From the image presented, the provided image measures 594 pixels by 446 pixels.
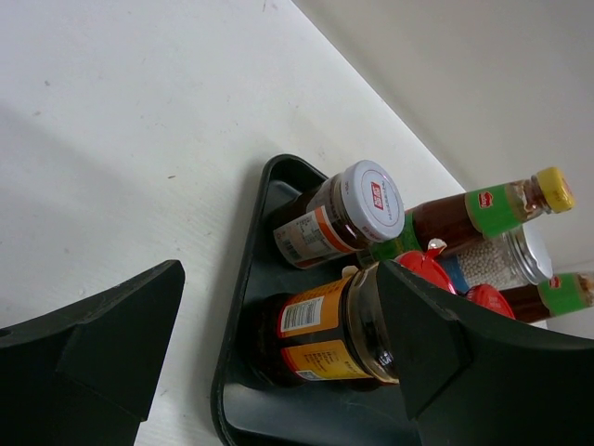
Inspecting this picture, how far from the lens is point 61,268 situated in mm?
199

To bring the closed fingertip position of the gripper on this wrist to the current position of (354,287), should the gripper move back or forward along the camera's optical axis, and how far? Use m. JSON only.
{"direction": "forward", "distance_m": 0.044}

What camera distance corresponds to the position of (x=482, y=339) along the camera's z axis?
2.71 inches

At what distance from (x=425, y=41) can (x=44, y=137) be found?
50.0 cm

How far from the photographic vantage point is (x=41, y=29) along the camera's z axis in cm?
23.6

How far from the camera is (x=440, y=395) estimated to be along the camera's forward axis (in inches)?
3.43

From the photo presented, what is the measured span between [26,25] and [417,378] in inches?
11.74

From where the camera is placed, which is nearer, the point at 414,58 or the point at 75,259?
the point at 75,259

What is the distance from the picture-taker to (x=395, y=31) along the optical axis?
0.51 metres

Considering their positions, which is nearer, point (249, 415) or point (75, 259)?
point (75, 259)

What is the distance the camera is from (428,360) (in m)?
0.10

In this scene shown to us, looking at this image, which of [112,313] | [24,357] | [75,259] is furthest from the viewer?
[75,259]

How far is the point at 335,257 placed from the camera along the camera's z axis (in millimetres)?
290

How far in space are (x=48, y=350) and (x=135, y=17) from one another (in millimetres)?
306

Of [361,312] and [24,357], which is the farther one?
[361,312]

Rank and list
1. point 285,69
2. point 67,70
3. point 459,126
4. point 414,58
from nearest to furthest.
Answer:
point 67,70 < point 285,69 < point 414,58 < point 459,126

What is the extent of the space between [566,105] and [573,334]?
51.3 cm

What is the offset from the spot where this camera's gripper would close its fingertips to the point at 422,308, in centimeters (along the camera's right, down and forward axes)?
(4.1, 0.5, -5.1)

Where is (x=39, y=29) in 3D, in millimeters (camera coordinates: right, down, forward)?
(-165, -131, 235)

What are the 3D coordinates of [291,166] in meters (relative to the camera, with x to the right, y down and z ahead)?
(0.002, -0.056, 0.333)

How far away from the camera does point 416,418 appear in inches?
4.11

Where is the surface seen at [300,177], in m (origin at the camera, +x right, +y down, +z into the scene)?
(0.009, -0.048, 0.344)

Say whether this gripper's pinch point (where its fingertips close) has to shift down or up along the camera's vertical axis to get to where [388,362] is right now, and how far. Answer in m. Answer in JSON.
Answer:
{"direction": "down", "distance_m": 0.050}

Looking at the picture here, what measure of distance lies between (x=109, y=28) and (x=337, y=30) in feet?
1.19

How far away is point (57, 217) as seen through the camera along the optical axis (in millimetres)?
206

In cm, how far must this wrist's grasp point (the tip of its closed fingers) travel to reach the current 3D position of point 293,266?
16.9

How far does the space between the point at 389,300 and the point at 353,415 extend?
0.715 ft
